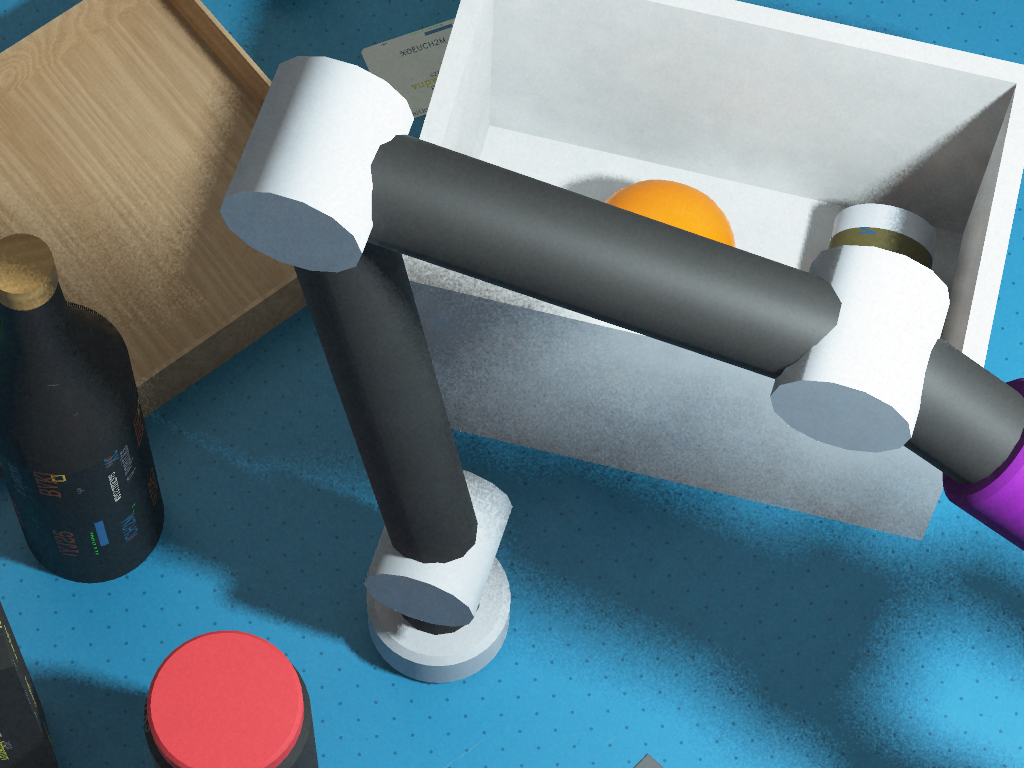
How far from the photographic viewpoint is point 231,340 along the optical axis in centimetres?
157.6

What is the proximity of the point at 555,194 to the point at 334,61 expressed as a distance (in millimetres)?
99

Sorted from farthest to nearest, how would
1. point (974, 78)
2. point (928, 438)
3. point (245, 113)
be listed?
point (245, 113), point (974, 78), point (928, 438)

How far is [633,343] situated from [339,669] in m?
0.25

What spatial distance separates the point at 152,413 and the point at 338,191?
522 mm

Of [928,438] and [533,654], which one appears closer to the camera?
[928,438]

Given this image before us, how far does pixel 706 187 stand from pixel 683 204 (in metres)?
0.10

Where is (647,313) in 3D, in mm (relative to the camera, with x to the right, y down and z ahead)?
(52, -27, 1117)

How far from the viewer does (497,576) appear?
1506 millimetres

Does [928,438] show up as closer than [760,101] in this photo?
Yes

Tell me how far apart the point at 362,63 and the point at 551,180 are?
134 millimetres

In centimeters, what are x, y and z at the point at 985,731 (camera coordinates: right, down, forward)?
(24.8, 18.2, 151.3)

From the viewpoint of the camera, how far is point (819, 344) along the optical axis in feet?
3.68

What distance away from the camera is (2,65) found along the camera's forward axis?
64.17 inches

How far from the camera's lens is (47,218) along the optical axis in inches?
63.90

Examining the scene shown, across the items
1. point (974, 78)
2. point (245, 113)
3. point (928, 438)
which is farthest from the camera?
point (245, 113)

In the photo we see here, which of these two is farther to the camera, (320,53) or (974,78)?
(320,53)

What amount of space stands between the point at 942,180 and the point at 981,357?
7.76 inches

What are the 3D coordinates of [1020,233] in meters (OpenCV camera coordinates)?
(0.289, -0.085, 1.637)

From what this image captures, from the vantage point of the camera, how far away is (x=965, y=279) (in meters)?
1.52

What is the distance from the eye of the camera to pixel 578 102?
5.271 ft

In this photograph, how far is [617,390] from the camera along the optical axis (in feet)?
4.86

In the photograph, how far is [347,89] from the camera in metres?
1.09
